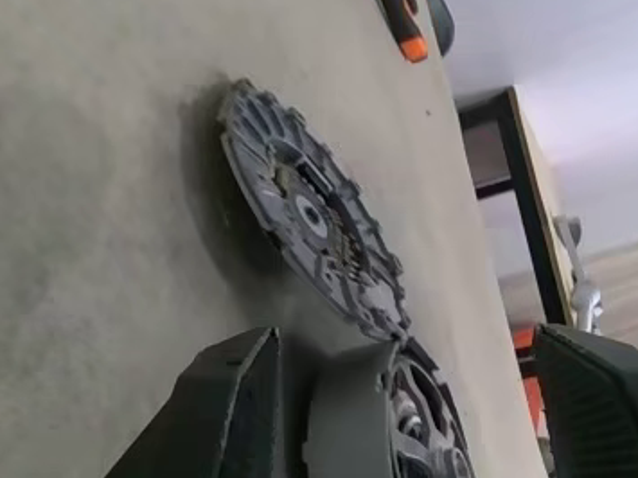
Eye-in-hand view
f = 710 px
Estimate the camera's range to the point at (408, 347). Answer: 9.2 inches or so.
Estimate the real-world distance between the point at (177, 263) and the point at (310, 363). Answer: Close to 3.1 inches.
In this picture, how far from the camera is the point at (550, 347)? Answer: It's 3.9 inches away.
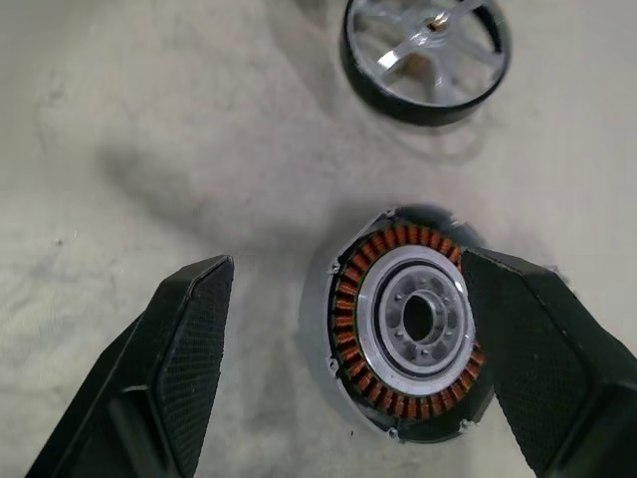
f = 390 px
Estimate the camera's range to the point at (204, 274). Answer: 3.3 inches or so.
Estimate the real-world distance between the point at (560, 287) and the point at (204, 274). Answer: Close to 2.8 inches.
In this picture, how far from the camera is the point at (97, 257)? Answer: It's 5.5 inches away.
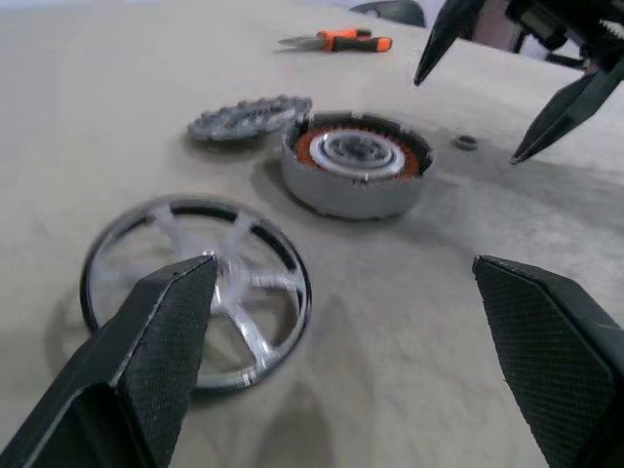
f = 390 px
Estimate the camera's range to the point at (225, 265). Answer: 5.6 inches or so.
Estimate the real-world distance between the point at (559, 393) and the point at (242, 225). Answer: Close to 4.8 inches.
In this picture, how far from the camera is the point at (591, 75)? Answer: It's 7.1 inches away.
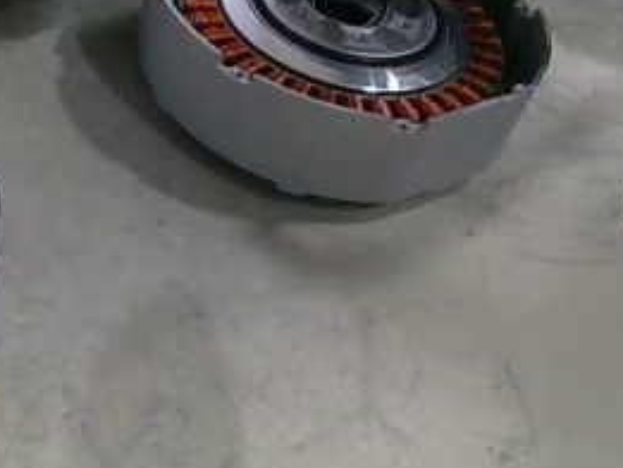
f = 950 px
Estimate the camera's range to the point at (223, 428). Answer: 6.3 inches or so.
Estimate the real-world distance between the point at (79, 77) and the point at (480, 316). Answer: Close to 4.0 inches.
In this picture, how far from the camera is the point at (79, 77)? Answer: It's 8.2 inches away.
